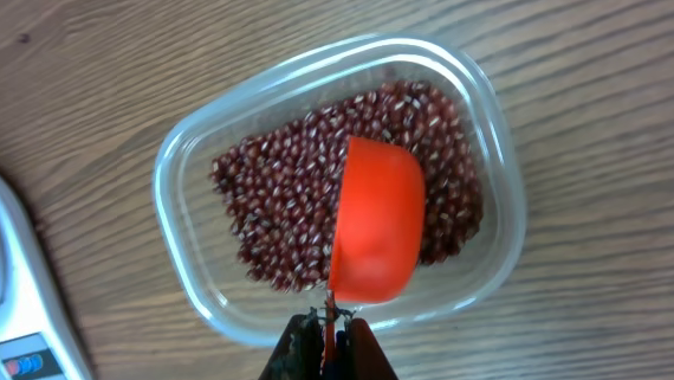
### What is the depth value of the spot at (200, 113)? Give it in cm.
17 cm

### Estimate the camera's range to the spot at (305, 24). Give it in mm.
227 mm

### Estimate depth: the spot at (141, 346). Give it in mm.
295 mm

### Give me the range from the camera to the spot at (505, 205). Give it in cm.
15 cm

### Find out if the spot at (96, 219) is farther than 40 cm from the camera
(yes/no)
No

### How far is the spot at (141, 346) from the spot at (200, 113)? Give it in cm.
22 cm

